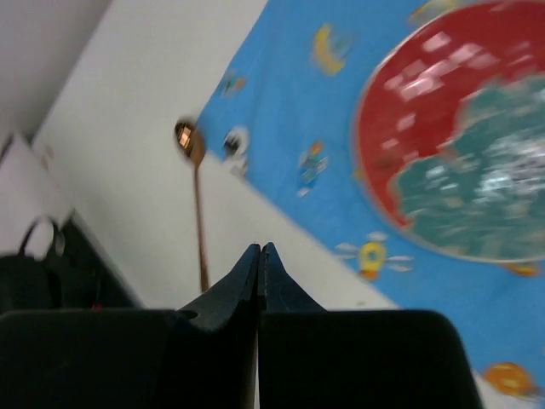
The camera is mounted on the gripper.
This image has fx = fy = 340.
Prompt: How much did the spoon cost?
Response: The photo can't show that.

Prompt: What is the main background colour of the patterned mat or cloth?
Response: Blue.

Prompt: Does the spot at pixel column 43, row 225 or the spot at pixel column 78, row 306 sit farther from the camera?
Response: The spot at pixel column 43, row 225.

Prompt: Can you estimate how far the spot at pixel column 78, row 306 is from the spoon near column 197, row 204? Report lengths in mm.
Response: 208 mm.

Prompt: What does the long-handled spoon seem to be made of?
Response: Wood or copper-coloured metal; it's hard to tell.

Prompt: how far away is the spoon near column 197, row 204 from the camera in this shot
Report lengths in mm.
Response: 403 mm.

